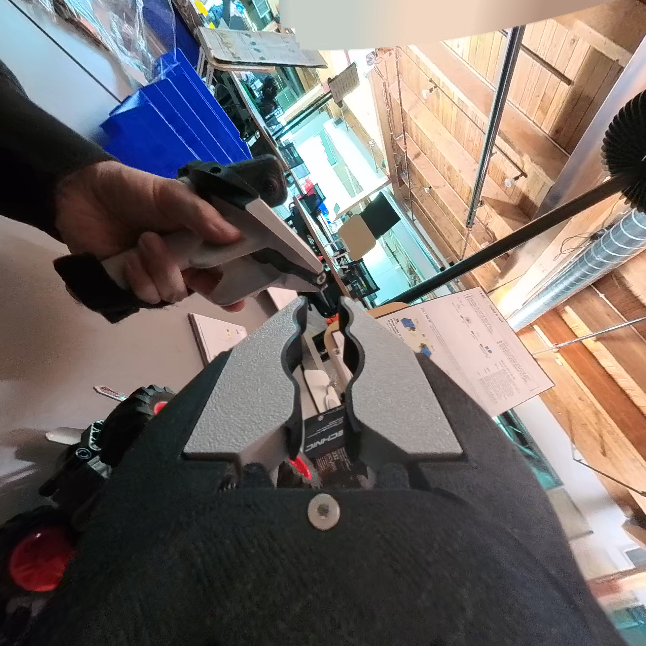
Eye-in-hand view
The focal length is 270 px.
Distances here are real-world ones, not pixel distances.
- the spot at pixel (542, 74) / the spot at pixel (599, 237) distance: 1.85 metres
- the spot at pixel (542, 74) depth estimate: 2.80 metres
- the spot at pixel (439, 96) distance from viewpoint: 4.62 metres
